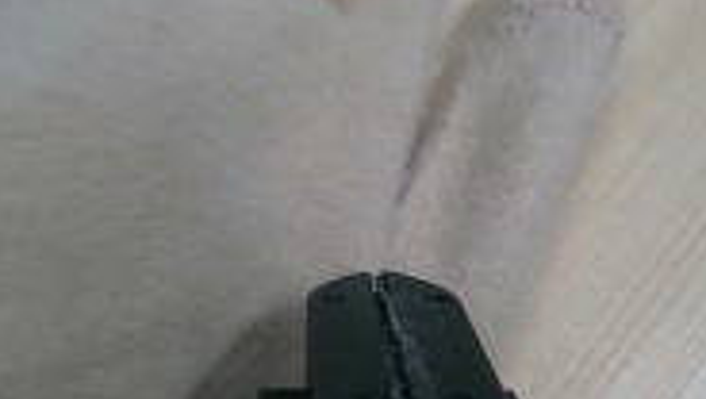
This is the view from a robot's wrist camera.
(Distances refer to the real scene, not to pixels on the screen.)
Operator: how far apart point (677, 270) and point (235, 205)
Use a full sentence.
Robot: From point (677, 270) to point (235, 205) it is 72 mm.
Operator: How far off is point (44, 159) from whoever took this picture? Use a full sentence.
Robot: Point (44, 159) sits 123 mm from the camera.
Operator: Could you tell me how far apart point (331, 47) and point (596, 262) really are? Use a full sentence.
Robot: A string stretched from point (331, 47) to point (596, 262) would measure 55 mm.
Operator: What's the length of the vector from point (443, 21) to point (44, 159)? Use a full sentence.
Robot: Measured point to point, point (443, 21) and point (44, 159) are 71 mm apart.
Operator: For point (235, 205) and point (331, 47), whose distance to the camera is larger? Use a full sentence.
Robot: Of point (235, 205) and point (331, 47), the one sitting further away is point (331, 47).
